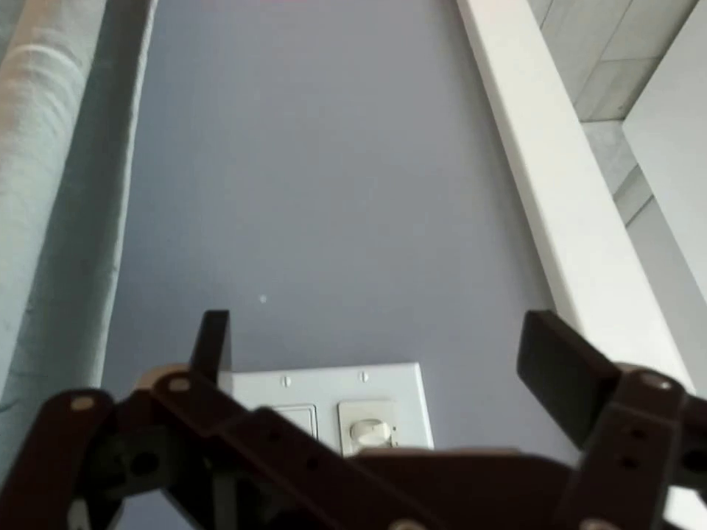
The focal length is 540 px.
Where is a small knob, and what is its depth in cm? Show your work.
Location: (371, 433)
Opposite edges: (350, 433), (391, 433)
Size in the image = 391 − 350 = 41 px
Physical size ≈ 2.2 cm
Distance from the camera = focal length × physical size ÷ size in the image = 540 × 2.2 ÷ 41 = 29.0 cm
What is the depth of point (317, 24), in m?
0.469
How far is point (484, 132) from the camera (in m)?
0.407
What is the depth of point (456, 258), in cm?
35.6
